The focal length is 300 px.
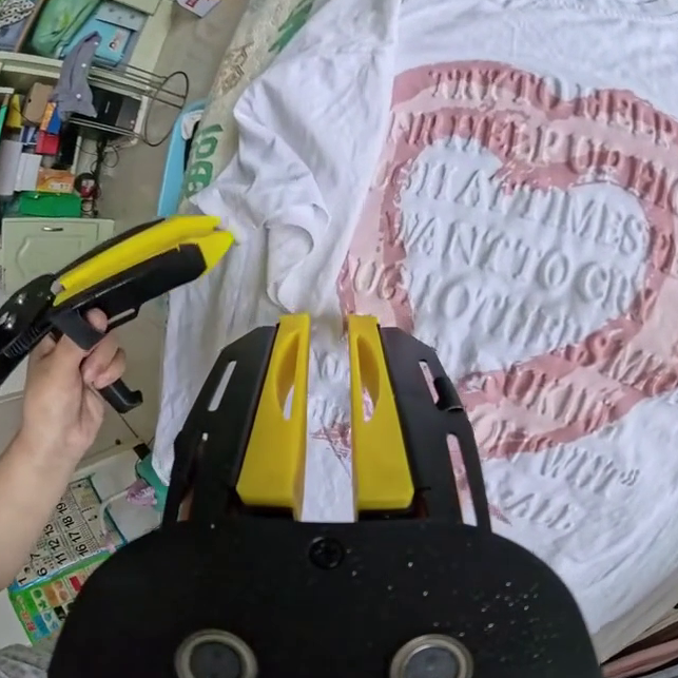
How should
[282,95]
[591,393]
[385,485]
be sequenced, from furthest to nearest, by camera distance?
1. [282,95]
2. [591,393]
3. [385,485]

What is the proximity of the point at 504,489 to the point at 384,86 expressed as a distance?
0.259m

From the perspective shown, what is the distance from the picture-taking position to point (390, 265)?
167 millimetres

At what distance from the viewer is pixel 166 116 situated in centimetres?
99.7

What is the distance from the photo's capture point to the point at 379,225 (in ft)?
0.545

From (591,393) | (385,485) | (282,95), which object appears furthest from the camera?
(282,95)

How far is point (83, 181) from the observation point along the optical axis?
1.343m

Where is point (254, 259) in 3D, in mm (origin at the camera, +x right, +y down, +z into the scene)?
(-65, -61, 218)

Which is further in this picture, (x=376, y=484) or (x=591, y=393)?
(x=591, y=393)

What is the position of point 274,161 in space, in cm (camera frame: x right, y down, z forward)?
(-4.6, -12.7, 18.8)

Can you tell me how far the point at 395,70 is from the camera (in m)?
0.140

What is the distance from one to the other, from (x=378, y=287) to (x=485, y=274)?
0.202ft

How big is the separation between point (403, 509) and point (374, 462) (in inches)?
0.52

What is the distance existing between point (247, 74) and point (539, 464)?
1.249 feet

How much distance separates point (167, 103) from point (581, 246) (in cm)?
164.5

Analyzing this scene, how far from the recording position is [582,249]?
0.115m

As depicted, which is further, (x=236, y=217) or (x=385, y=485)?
(x=236, y=217)

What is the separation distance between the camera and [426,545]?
47mm

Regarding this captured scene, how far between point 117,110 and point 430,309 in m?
1.782

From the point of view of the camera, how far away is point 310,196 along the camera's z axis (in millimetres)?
181

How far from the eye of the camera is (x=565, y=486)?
13.1 cm

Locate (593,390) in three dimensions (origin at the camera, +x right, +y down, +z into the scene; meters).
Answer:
(0.132, 0.028, 0.121)

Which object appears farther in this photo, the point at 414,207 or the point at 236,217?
the point at 236,217
